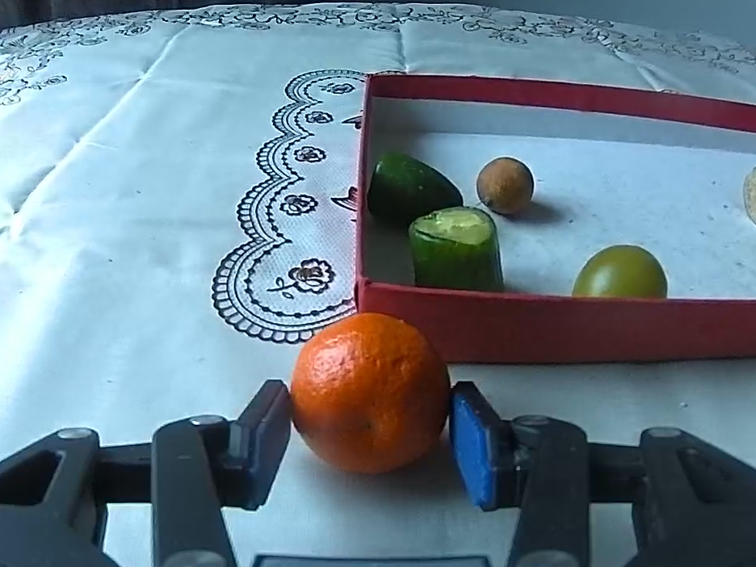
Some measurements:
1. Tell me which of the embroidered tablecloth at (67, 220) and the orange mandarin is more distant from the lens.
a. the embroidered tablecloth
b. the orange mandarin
a
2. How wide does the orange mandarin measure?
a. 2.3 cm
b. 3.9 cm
b
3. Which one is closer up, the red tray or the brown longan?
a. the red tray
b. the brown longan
a
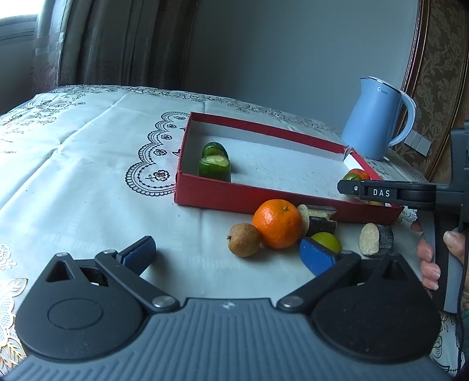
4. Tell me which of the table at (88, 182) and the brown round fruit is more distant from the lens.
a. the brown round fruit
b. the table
b
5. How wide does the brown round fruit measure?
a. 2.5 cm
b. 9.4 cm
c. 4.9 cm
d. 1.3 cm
a
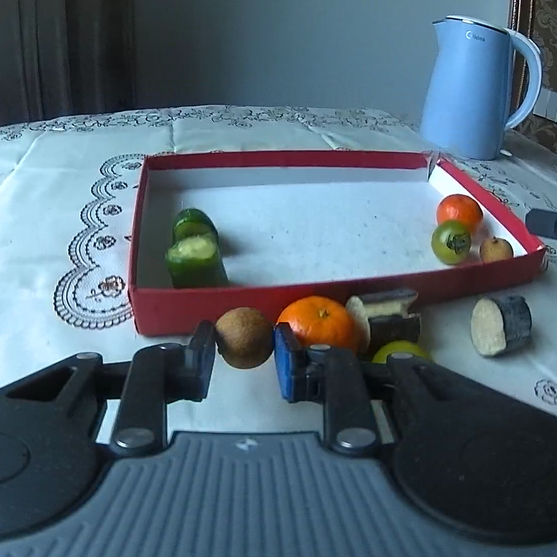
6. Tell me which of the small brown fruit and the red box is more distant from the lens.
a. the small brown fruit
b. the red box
b
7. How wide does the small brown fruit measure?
2.1 cm
